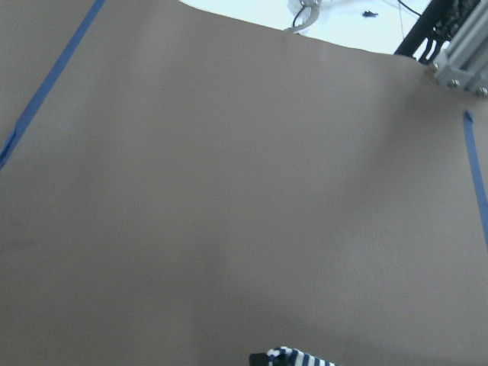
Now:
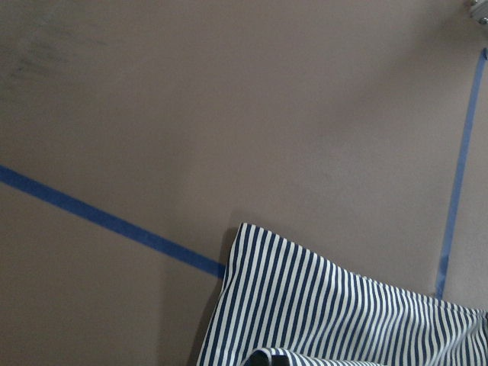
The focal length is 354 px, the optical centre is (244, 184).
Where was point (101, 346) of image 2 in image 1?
out of view
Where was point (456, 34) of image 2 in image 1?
[428, 105]
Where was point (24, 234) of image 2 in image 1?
out of view
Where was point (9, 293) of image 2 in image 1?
out of view
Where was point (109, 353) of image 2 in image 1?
out of view
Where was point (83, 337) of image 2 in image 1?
out of view
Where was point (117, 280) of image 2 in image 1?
out of view
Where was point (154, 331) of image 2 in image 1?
out of view
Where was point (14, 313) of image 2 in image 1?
out of view
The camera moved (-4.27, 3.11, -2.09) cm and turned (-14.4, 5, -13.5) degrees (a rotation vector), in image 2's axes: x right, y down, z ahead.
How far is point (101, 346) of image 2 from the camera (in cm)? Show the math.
In image 1: out of view, so can't triangulate
Depth ≈ 21.5 cm
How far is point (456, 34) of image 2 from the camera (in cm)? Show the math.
In image 1: (428, 105)
Lens distortion: small
Without the rotation = (428, 105) rotated by (14.4, -5, 13.5) degrees = (427, 56)
Disparity in x = 427 - 456 = -29 px
Pixels from centre = 427 - 244 = 183 px
Depth = (focal length × move right - pixels from centre × move ahead) / disparity = (354 × (-4.27) - 183 × (-2.09)) / (-29) = (-1511.58 - (-382.47)) / (-29) = -1129.11 / (-29) = 38.9 cm
